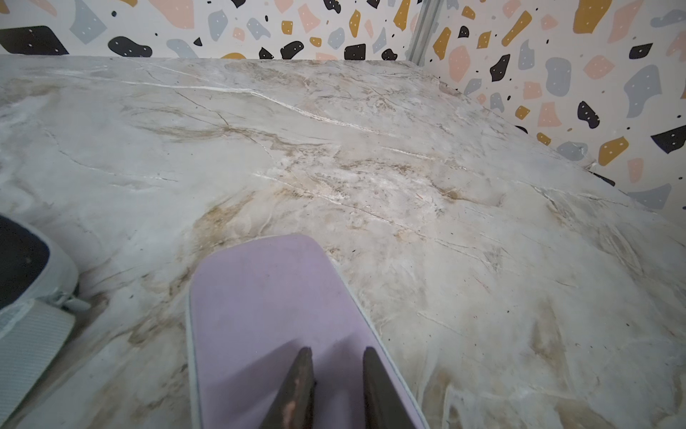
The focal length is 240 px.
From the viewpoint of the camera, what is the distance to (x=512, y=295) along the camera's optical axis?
19.0 centimetres

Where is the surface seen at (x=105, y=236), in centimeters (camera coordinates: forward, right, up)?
(15.2, -14.8, -0.8)

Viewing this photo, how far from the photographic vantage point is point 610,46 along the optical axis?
0.342m

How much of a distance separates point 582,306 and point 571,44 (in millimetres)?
400

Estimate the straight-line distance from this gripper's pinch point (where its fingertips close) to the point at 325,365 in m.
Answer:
0.006

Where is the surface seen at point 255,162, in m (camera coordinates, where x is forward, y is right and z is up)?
(0.226, -0.078, 0.053)

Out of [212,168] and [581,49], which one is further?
[581,49]

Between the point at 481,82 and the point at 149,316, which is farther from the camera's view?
the point at 481,82

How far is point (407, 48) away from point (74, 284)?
68.8cm

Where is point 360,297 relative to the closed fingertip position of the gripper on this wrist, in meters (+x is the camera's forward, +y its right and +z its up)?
(0.067, 0.015, 0.003)

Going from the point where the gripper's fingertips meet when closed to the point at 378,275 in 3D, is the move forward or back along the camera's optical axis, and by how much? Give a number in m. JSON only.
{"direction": "forward", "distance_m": 0.081}

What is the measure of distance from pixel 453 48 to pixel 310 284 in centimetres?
60.5

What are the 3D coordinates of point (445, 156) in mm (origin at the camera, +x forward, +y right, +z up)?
(308, 136, 80)

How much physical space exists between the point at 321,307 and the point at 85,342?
0.387 ft

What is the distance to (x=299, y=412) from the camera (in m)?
0.064

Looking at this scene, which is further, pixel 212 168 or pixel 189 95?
pixel 189 95

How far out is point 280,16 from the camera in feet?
1.366

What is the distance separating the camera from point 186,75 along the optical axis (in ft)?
0.994

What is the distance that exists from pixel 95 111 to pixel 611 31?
64.0cm

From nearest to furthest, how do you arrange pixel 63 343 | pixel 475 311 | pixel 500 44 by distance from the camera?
pixel 63 343
pixel 475 311
pixel 500 44

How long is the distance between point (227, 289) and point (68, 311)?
86 millimetres

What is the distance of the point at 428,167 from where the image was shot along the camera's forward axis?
0.282 metres

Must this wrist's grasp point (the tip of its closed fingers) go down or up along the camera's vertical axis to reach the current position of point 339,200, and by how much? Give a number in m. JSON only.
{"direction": "up", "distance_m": 0.069}

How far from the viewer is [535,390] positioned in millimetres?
148

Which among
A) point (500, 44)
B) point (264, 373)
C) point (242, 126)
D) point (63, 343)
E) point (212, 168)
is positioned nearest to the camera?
point (264, 373)

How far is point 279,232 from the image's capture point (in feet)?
0.597

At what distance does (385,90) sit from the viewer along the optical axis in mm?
405
